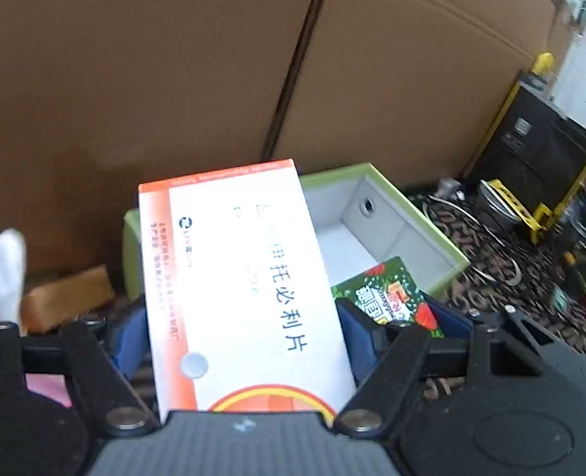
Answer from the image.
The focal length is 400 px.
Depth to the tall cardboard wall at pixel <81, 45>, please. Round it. Roughly 0.17 metres.
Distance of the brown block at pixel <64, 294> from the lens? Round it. Roughly 0.25 metres.
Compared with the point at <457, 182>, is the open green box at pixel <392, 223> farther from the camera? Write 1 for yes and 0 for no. 0
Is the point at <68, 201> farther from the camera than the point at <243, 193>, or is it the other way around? The point at <68, 201>.
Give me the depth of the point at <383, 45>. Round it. Roughly 0.31 metres.
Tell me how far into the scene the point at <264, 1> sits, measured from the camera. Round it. Roughly 0.22 metres.
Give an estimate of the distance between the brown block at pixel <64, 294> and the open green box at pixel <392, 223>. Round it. Roughly 0.33 metres.
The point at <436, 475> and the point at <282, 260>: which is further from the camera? The point at <282, 260>.
